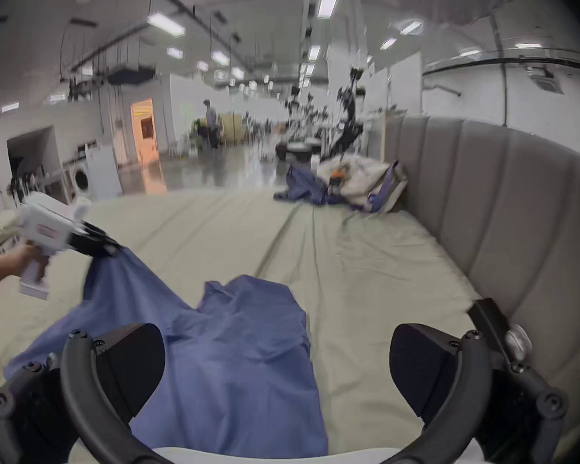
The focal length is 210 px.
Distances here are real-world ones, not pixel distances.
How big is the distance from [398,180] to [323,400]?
2.245 ft

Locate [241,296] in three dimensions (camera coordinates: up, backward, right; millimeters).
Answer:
(-112, -339, -82)

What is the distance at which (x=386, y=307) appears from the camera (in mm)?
330

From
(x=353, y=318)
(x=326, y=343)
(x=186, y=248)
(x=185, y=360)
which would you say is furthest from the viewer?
(x=186, y=248)

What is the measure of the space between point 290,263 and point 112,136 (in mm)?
8125

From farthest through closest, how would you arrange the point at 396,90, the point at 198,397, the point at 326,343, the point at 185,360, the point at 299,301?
the point at 396,90
the point at 299,301
the point at 326,343
the point at 185,360
the point at 198,397

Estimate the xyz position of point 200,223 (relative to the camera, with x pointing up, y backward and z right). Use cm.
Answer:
(2.8, -62.2, -28.6)

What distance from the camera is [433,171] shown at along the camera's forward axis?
49.2 centimetres

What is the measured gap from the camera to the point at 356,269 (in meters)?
0.42

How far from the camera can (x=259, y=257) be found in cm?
46.7

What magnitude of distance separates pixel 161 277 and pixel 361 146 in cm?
445.4

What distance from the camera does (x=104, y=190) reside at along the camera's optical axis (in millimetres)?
2139

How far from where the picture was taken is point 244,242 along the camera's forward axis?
0.52 m

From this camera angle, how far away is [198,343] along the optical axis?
0.814ft

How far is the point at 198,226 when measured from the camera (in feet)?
1.99

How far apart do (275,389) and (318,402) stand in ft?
0.18

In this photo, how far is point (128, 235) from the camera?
0.56m

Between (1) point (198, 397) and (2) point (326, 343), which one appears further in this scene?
(2) point (326, 343)

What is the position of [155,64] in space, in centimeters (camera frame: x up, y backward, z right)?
(581.1, -453.0, -452.5)

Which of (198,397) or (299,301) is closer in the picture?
(198,397)

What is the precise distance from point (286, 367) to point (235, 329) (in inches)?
3.70

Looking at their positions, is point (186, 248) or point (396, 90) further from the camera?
point (396, 90)

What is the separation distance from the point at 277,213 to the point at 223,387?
53.9 centimetres
